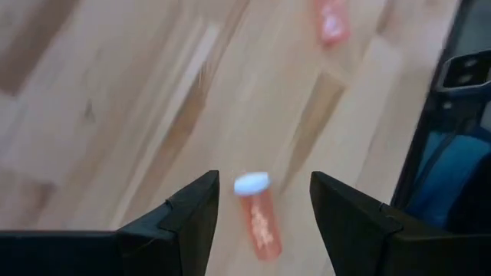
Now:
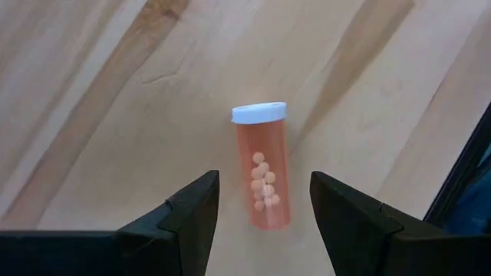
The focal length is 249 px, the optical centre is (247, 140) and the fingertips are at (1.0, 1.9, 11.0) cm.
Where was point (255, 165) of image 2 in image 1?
[253, 216]
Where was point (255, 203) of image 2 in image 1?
[257, 243]
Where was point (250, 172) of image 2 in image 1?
[250, 222]
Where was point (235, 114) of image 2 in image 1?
[236, 185]
